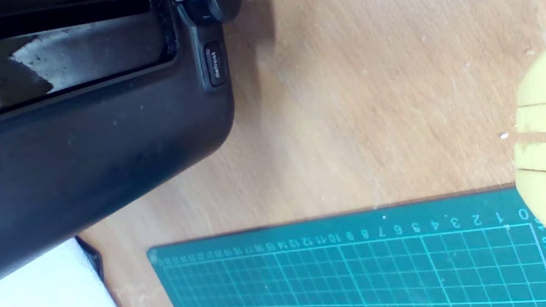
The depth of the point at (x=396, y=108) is 287 millimeters.
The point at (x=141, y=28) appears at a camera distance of 244 millimeters.
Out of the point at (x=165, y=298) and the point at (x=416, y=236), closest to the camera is the point at (x=416, y=236).
